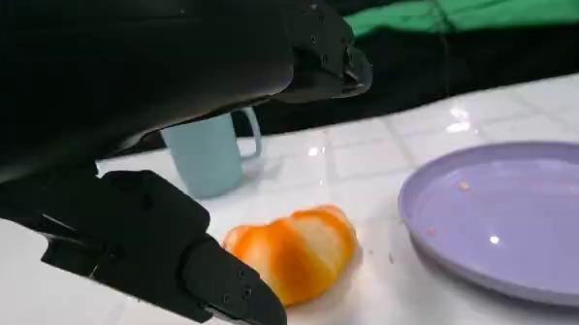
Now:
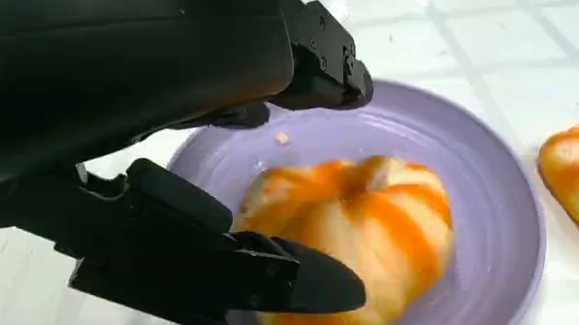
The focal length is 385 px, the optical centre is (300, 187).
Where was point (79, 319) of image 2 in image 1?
[361, 300]
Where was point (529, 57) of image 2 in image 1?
out of view
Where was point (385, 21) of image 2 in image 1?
[500, 118]
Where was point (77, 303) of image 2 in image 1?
[353, 291]
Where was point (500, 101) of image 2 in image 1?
out of view
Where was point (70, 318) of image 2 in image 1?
[353, 300]
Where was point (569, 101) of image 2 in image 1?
out of view
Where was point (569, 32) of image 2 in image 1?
out of view
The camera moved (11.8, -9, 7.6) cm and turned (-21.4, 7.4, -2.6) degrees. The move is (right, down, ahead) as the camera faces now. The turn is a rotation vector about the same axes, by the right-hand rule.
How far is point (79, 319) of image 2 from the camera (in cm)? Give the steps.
In image 1: (361, 300)
Lens distortion: small
Without the rotation = (361, 300) rotated by (21.4, -7.4, 2.6) degrees = (307, 154)
Disparity in x = 307 - 79 = 228 px
Pixels from centre = 307 - 300 = 7 px
Depth = (focal length * move right - pixels from centre * move ahead) / disparity = (385 * 11.8 - 7 * 7.6) / 228 = (4543 - 53.2) / 228 = 4489.8 / 228 = 19.7 cm
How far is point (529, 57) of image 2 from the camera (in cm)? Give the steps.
In image 1: out of view, so can't triangulate
Depth by eye: about 31.0 cm
